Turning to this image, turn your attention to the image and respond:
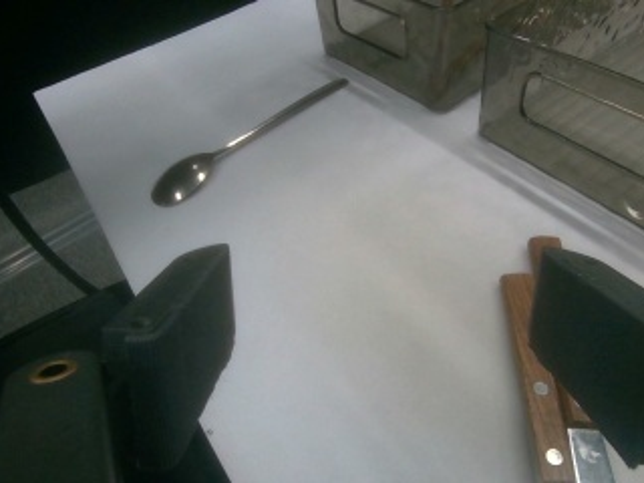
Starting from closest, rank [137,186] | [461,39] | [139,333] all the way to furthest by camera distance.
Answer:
1. [139,333]
2. [461,39]
3. [137,186]

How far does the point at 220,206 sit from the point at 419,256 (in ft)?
0.449

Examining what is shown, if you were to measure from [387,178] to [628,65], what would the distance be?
210mm

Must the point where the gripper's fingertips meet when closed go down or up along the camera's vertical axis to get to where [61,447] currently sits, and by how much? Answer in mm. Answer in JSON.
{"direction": "down", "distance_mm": 16}

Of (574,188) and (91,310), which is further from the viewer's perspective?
(91,310)

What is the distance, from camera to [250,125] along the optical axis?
347 millimetres

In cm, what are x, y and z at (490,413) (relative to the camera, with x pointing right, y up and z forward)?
(7.3, -7.4, 18.4)

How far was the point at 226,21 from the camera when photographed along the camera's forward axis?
1.555ft

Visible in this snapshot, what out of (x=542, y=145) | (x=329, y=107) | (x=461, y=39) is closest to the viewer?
(x=542, y=145)

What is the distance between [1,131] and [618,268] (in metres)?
1.412

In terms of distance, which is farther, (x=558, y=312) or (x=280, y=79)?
(x=280, y=79)

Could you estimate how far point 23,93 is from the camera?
1.140 m

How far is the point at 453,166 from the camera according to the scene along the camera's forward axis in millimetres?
283

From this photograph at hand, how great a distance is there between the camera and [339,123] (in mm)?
331

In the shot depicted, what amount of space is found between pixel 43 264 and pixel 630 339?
4.564 ft

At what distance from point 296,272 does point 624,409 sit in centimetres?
19.0

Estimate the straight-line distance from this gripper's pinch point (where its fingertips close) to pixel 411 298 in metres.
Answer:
0.121

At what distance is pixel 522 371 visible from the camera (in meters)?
0.182

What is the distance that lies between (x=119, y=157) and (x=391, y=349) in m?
0.262

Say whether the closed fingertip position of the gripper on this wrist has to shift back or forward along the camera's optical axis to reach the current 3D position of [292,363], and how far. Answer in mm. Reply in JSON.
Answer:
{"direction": "forward", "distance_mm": 103}

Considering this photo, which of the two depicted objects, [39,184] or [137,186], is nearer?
[137,186]

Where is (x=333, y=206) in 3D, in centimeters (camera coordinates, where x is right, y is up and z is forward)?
(0.8, 2.2, 27.8)

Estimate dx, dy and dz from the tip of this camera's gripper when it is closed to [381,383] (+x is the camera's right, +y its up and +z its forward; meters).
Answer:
(0.014, -0.059, 0.090)

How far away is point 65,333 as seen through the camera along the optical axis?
0.330 m

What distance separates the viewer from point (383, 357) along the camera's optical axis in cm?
20.9

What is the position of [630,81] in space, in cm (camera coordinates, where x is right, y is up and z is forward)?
(14.0, 7.2, 19.0)

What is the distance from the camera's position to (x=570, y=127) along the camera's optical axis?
282mm
